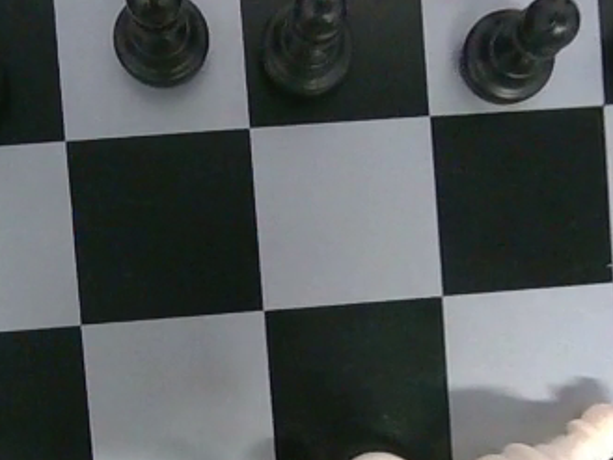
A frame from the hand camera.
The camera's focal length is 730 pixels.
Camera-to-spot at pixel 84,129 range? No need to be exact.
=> Approximately 125 millimetres
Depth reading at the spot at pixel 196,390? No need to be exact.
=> Approximately 124 millimetres
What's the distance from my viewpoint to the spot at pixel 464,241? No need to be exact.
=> Approximately 132 millimetres
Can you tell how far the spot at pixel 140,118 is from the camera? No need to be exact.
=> Approximately 127 millimetres
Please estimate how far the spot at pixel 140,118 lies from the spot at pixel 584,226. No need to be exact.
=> Approximately 81 millimetres
